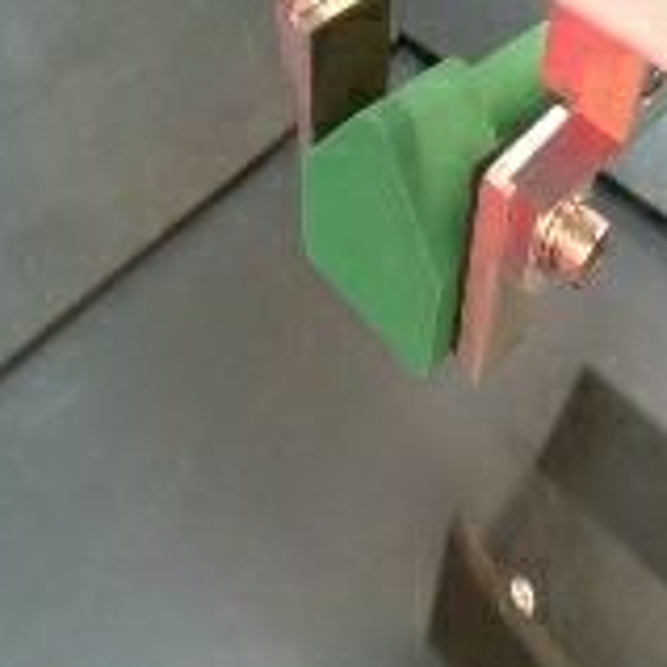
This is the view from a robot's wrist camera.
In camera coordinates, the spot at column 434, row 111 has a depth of 13 cm.
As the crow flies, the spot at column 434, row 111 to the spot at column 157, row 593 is 20 cm.
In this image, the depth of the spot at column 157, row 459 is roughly 30 cm.
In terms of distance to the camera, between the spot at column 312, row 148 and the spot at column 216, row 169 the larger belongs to the spot at column 216, row 169.
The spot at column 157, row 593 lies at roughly 27 cm from the camera.
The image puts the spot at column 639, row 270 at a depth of 35 cm.
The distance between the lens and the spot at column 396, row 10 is 44 cm.
